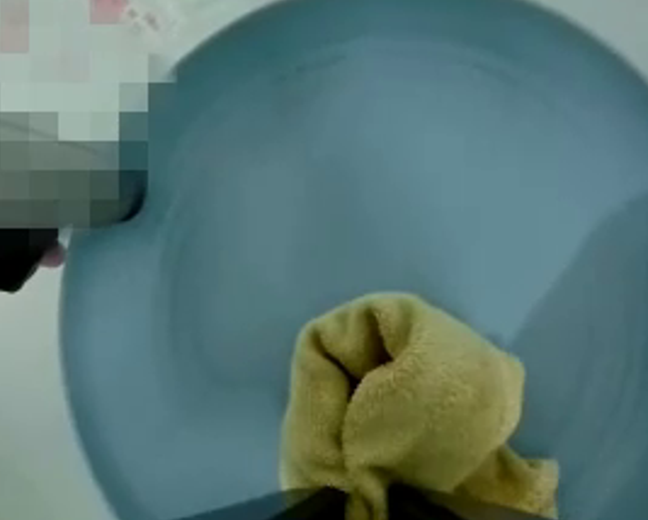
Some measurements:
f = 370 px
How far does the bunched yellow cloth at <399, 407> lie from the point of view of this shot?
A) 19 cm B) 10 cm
B)
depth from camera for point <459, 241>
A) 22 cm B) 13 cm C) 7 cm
B)
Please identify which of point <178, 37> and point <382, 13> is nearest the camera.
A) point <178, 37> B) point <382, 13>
B)
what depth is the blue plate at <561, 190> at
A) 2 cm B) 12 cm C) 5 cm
B)
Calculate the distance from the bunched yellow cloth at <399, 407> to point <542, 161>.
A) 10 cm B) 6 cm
A)
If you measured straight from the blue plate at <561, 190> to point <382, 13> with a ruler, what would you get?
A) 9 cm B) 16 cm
A)
